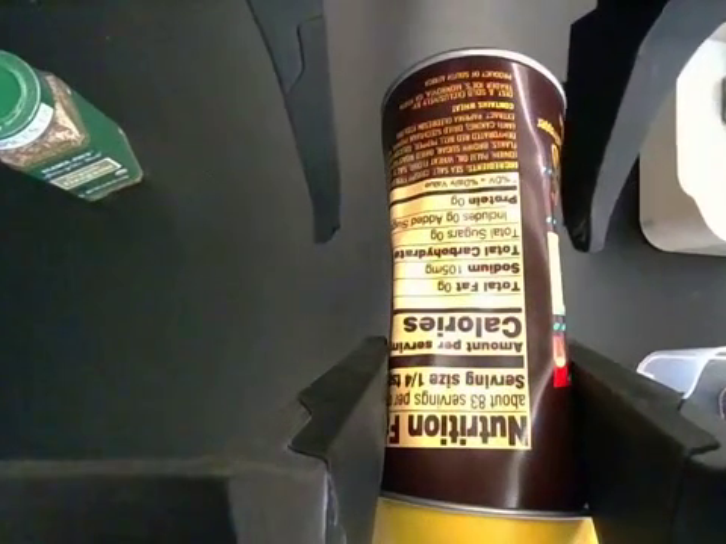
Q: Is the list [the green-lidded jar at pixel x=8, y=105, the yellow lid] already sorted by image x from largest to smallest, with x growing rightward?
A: no
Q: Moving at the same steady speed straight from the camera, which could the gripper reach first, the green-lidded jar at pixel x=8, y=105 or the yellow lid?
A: the yellow lid
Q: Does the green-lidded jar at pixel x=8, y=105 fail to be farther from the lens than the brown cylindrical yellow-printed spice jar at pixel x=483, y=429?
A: no
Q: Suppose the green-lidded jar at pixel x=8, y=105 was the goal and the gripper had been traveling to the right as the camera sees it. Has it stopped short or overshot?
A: overshot
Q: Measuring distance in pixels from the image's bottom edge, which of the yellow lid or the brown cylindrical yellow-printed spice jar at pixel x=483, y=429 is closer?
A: the yellow lid
